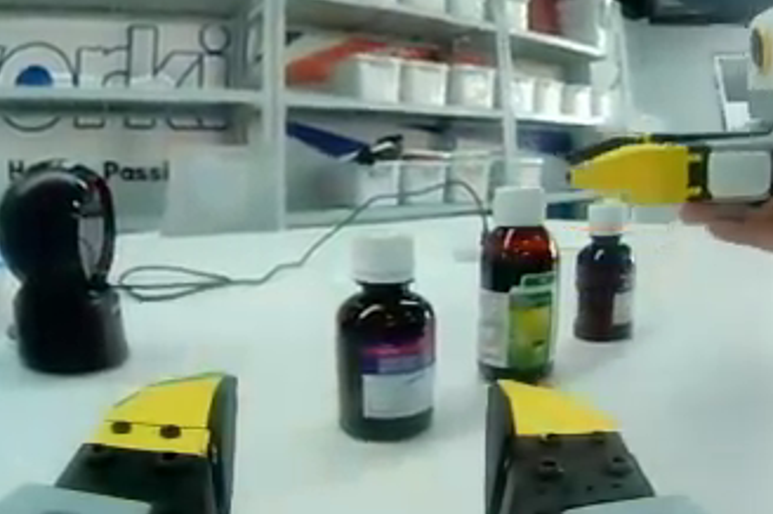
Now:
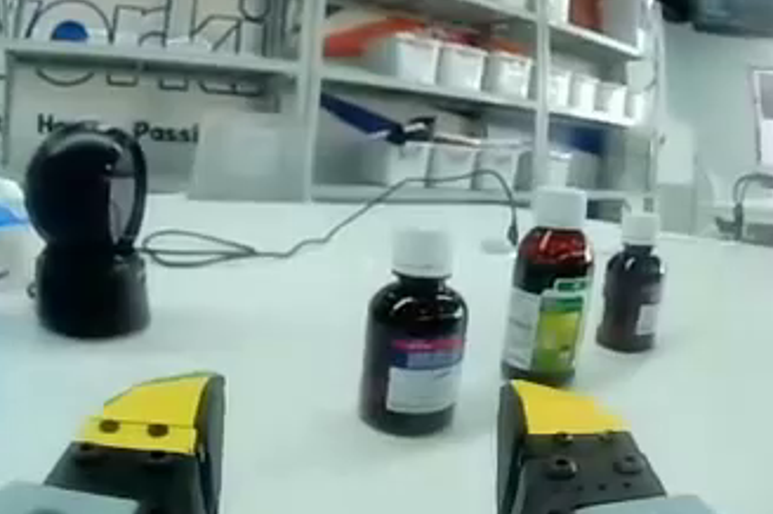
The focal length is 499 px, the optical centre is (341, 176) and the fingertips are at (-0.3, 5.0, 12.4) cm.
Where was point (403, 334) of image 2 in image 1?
[374, 342]
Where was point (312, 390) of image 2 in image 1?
[292, 406]
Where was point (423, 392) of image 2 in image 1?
[396, 397]
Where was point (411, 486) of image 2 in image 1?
[395, 494]
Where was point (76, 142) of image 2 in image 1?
[43, 181]
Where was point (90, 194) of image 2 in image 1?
[58, 227]
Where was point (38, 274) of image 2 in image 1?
[16, 315]
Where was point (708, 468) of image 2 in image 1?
[697, 462]
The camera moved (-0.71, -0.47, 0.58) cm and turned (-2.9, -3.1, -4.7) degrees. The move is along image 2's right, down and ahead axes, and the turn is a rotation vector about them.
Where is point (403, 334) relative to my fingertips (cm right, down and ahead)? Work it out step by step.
In image 1: (374, 342)
Lens distortion: too large to triangulate
Depth by eye ≈ 20.5 cm
Right of the camera ≈ 2.6 cm
Down from the camera ≈ 6.8 cm
Offset = (right, down, depth) − fingertips = (2.6, 6.8, 20.5) − (-0.3, 5.0, 12.4) = (2.9, 1.8, 8.1) cm
Between the fingers? no
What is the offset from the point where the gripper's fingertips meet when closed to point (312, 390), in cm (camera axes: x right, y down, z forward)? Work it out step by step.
In image 1: (292, 406)
Lens distortion: too large to triangulate
Depth by eye ≈ 24.8 cm
Right of the camera ≈ -1.6 cm
Down from the camera ≈ 11.4 cm
Offset = (right, down, depth) − fingertips = (-1.6, 11.4, 24.8) − (-0.3, 5.0, 12.4) = (-1.3, 6.4, 12.4) cm
Between the fingers? no
